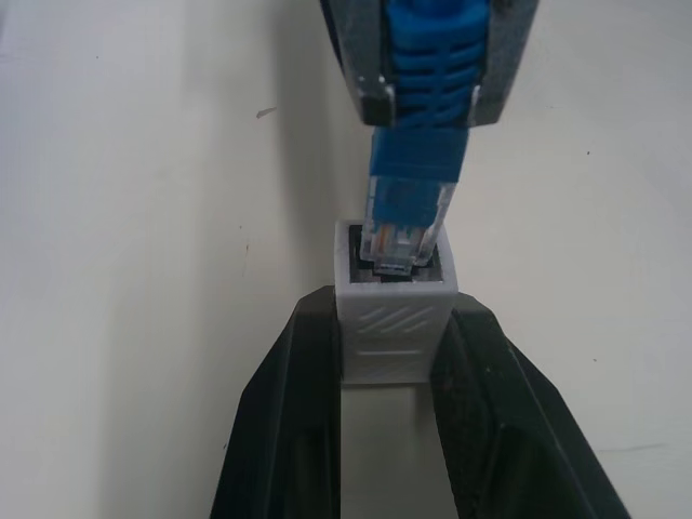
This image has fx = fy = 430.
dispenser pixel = Can't see any dispenser.
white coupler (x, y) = (396, 314)
